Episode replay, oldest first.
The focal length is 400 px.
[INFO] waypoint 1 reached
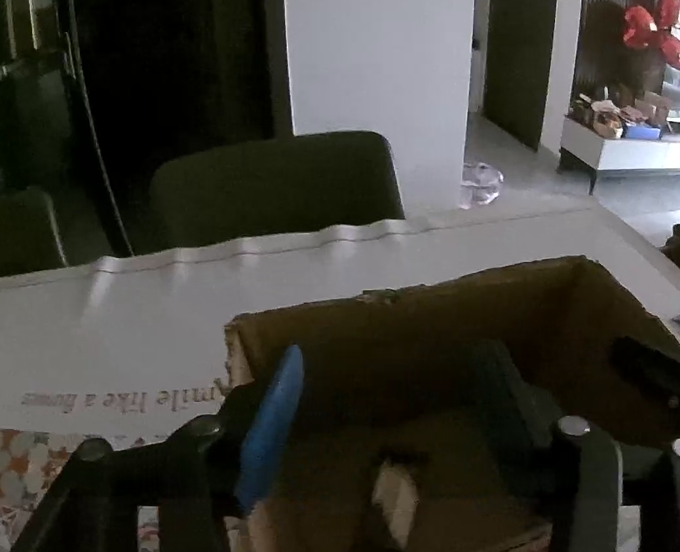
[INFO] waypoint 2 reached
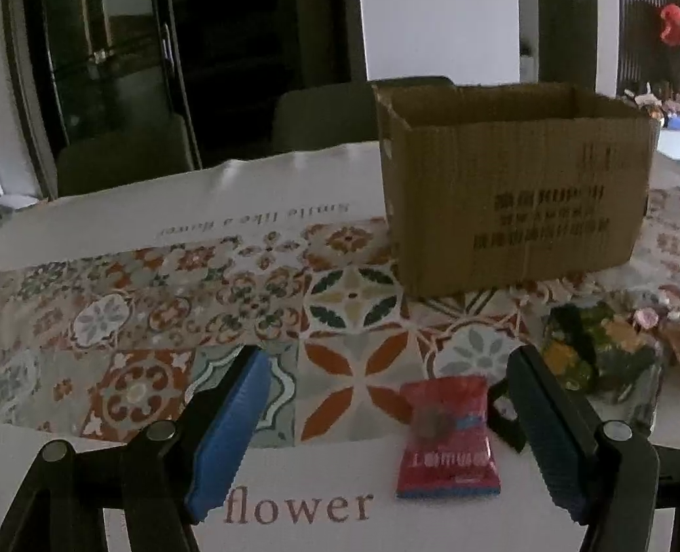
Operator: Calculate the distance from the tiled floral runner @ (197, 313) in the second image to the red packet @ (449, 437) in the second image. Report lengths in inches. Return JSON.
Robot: {"result_in": 10.2}
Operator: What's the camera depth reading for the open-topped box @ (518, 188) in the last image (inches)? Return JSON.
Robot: {"result_in": 10.8}
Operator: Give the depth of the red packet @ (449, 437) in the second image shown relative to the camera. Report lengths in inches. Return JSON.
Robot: {"result_in": 8.4}
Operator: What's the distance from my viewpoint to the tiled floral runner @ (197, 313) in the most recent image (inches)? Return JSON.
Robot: {"result_in": 14.5}
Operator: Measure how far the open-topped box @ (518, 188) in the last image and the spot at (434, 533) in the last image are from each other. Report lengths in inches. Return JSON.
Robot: {"result_in": 9.5}
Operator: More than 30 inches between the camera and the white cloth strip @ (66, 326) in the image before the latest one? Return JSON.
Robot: {"result": false}
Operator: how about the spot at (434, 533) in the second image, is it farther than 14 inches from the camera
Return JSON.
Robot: {"result": false}
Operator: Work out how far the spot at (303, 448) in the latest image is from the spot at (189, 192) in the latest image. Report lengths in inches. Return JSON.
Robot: {"result_in": 20.6}
